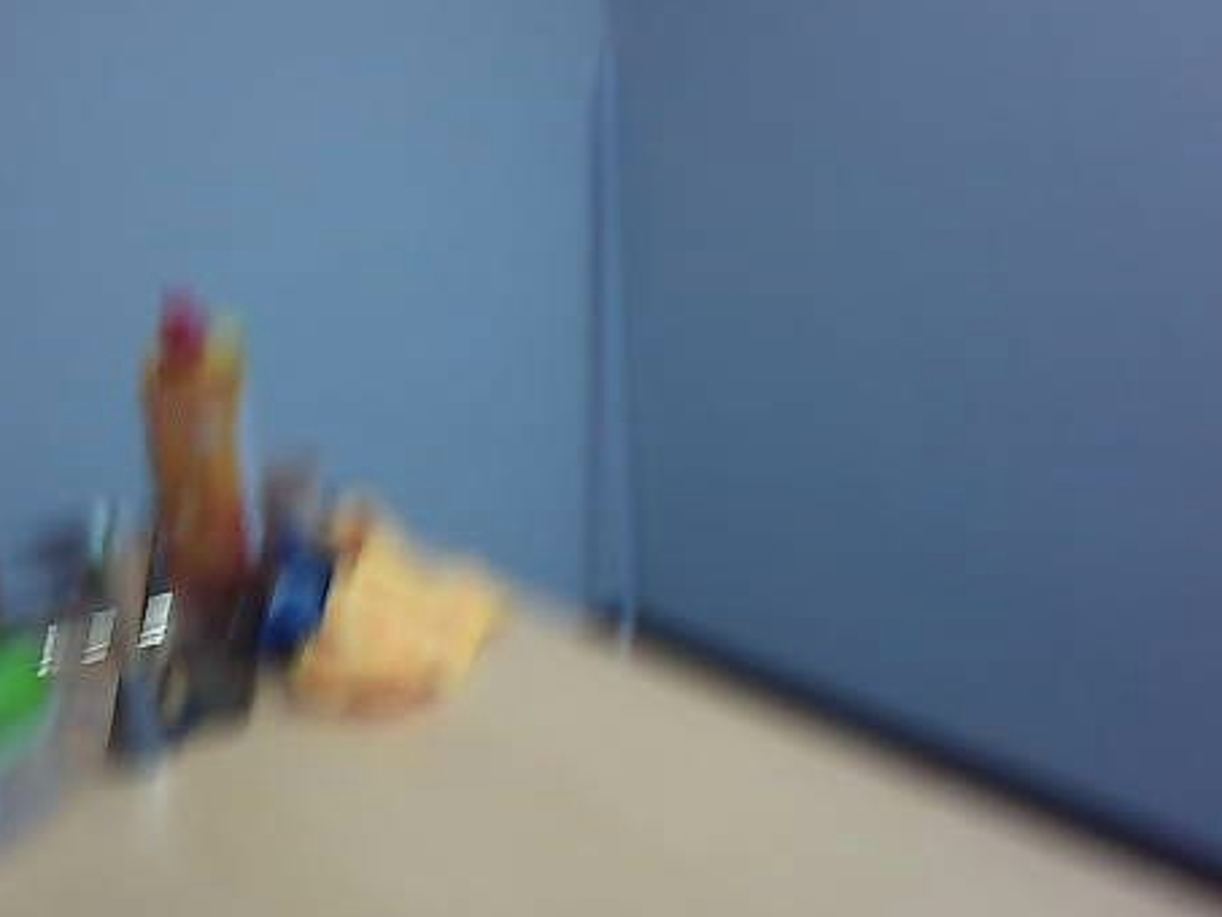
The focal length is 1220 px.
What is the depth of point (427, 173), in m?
2.213
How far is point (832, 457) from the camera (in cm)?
219.4
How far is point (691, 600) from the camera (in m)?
2.590
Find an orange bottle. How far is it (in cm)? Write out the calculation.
Pixel: (192, 384)
Endpoints: (192, 300), (200, 588)
Size in the image = √((200 − 192)² + (588 − 300)²) = 288 px
Physical size ≈ 22.2 cm
Depth = focal length × physical size ÷ size in the image = 1220 × 22.2 ÷ 288 = 94.0 cm
